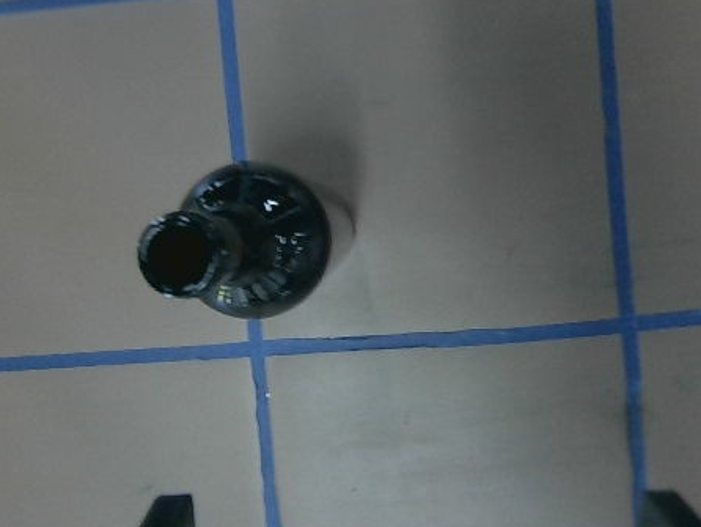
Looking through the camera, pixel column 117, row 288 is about 49.4 cm away.
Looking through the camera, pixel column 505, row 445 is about 47.9 cm away.
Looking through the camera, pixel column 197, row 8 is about 47.3 cm away.
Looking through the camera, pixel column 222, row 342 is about 49.0 cm away.
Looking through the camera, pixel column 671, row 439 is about 47.0 cm away.
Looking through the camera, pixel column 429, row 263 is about 47.4 cm away.
